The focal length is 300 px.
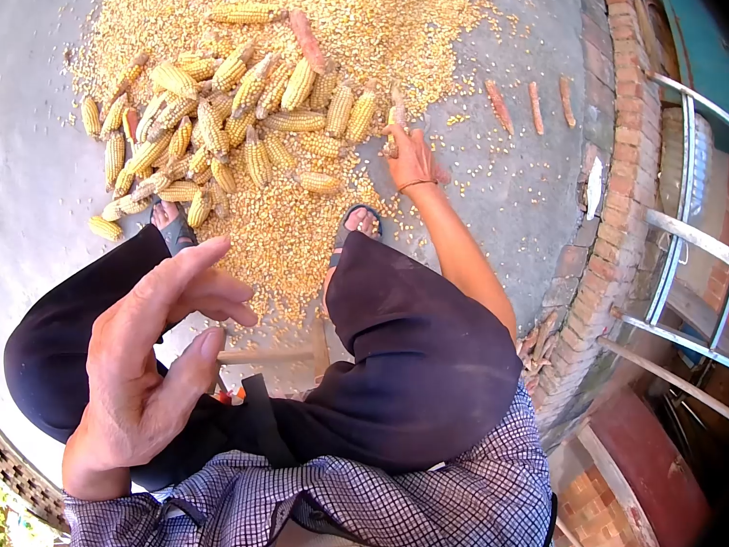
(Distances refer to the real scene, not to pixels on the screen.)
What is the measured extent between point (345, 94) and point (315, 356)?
502 millimetres

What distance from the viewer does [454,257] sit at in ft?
1.308

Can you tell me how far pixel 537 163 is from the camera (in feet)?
2.100

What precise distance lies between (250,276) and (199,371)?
53.1 centimetres

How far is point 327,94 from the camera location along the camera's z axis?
1.479 feet

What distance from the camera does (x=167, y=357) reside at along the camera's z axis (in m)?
0.679

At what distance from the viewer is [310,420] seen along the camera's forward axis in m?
0.330

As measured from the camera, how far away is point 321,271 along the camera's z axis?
647 mm

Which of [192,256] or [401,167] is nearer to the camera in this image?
[192,256]

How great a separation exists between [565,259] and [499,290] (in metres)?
0.678

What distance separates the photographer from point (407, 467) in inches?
9.49

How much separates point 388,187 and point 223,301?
1.645 feet

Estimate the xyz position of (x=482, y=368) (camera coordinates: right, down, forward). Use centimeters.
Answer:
(8.4, 6.7, 19.1)

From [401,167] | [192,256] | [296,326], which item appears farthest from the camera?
[296,326]

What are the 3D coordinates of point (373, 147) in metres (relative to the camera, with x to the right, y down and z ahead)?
(0.021, -0.247, 0.550)

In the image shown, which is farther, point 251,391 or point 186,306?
point 251,391

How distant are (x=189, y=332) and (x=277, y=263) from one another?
0.306 m

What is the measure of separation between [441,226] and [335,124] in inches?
10.58

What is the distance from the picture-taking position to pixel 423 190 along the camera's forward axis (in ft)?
1.452

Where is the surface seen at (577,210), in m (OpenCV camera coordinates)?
(0.667, -0.185, 0.731)

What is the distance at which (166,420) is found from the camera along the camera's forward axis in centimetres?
10.7

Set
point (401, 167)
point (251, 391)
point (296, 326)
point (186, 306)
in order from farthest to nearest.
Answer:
point (296, 326) → point (401, 167) → point (251, 391) → point (186, 306)
